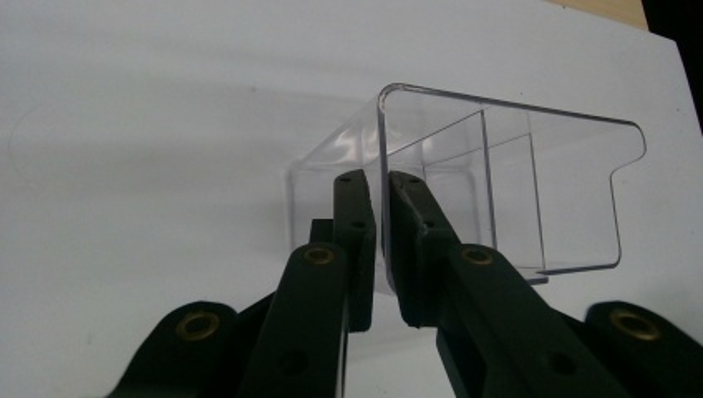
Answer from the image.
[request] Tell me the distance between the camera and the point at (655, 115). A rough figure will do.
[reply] 36 centimeters
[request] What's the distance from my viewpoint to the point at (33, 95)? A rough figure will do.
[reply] 16 centimeters
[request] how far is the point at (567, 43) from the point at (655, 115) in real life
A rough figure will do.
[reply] 13 centimeters
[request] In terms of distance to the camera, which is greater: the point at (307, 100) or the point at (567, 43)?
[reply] the point at (567, 43)
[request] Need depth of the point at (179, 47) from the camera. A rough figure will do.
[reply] 19 centimeters
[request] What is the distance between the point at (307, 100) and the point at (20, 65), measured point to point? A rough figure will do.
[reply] 13 centimeters
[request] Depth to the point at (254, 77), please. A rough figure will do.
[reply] 20 centimeters
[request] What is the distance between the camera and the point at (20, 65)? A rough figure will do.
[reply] 16 centimeters
